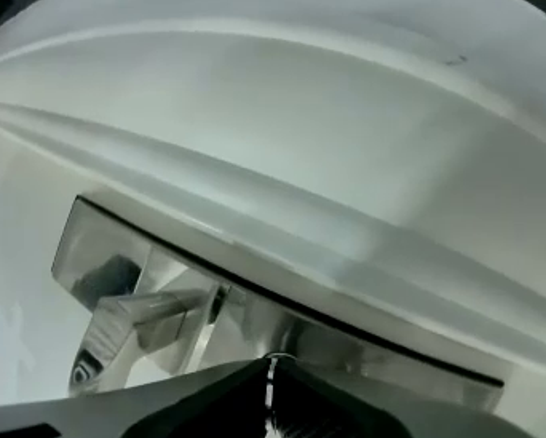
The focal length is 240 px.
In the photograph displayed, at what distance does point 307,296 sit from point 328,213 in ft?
0.160

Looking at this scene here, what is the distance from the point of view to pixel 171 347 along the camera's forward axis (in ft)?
0.392

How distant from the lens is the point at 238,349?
0.386ft

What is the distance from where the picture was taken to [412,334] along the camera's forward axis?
0.351 feet

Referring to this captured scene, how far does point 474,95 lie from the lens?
85mm

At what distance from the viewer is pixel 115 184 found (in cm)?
13.5

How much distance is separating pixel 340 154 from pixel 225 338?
0.357 ft

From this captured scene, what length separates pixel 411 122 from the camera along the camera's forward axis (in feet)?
0.302

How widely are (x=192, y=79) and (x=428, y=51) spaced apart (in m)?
0.119

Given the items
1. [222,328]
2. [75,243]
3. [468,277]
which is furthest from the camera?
[75,243]

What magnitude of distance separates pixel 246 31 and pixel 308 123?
0.212ft

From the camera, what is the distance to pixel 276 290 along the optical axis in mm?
128

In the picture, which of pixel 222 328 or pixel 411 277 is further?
pixel 222 328

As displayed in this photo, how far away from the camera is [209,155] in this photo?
4.57 inches

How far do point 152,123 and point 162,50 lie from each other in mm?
47

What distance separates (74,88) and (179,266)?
0.163m

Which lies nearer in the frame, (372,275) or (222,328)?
(372,275)

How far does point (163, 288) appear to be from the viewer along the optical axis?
12.9 cm

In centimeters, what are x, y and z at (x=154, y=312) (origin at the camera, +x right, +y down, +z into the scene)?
(-5.6, 4.3, 10.0)

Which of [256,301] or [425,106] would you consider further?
[256,301]

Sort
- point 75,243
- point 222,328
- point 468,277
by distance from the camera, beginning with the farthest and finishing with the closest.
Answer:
point 75,243, point 222,328, point 468,277

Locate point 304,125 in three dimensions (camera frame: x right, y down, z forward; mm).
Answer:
(13, -41, 102)

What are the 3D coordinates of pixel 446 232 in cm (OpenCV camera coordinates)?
(7.3, 0.4, 8.9)
